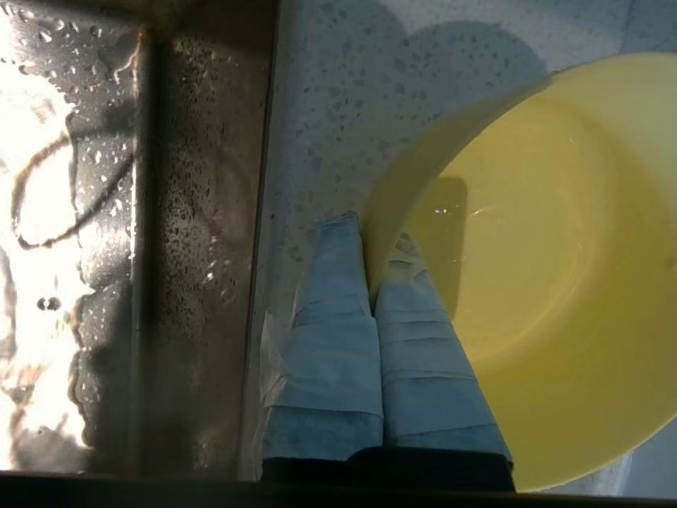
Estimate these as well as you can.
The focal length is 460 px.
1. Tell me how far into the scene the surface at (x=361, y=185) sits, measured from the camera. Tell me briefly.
The distance from the camera to the surface at (x=361, y=185) is 163 mm.
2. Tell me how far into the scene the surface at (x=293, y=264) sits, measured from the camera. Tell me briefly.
The distance from the camera to the surface at (x=293, y=264) is 159 mm.
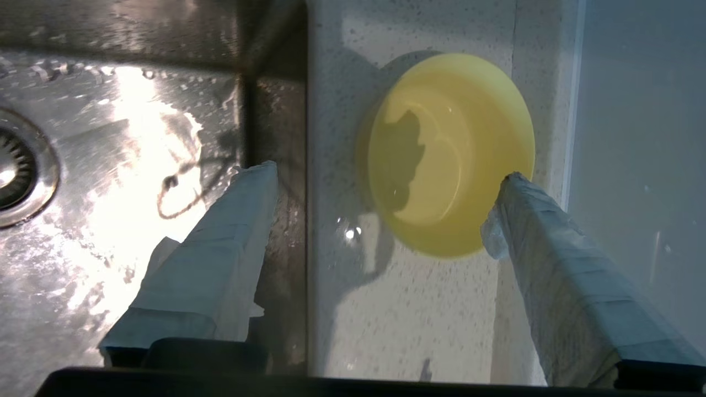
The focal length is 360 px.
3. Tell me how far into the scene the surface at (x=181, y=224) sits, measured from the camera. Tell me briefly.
The distance from the camera to the surface at (x=181, y=224) is 411 mm.
